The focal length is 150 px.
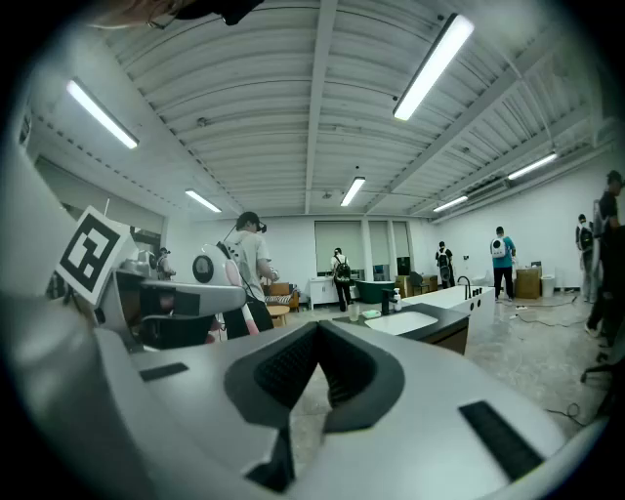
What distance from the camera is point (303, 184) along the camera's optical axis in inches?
117.39

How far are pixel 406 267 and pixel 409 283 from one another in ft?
3.72

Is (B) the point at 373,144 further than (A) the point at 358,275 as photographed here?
No

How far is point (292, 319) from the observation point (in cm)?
290.6

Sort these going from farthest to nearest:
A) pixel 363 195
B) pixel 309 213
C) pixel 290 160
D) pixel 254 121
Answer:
pixel 309 213 → pixel 363 195 → pixel 290 160 → pixel 254 121

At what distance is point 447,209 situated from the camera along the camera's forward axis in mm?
3922

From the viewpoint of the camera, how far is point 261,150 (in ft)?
6.27

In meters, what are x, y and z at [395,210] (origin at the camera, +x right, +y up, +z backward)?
(2.650, 1.304, -4.547)

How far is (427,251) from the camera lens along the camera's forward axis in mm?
4576

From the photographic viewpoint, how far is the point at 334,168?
8.175 ft

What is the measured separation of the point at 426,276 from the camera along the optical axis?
12.586ft

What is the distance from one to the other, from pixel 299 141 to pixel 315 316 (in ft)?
10.77

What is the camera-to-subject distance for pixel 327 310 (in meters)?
3.52

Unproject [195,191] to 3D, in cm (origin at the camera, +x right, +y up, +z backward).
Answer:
(-217.9, 103.3, -212.4)

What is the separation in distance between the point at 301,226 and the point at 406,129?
3.54 meters

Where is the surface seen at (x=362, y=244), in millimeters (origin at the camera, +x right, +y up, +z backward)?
(1497, 142, -4635)

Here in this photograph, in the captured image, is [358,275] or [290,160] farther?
[358,275]

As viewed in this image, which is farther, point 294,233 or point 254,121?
point 294,233

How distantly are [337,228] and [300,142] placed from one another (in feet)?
10.05

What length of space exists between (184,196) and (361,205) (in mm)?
4875

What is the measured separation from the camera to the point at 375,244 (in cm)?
472.6

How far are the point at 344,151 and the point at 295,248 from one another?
294.7 centimetres

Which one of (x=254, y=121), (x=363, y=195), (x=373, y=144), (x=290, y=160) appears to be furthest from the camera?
(x=363, y=195)
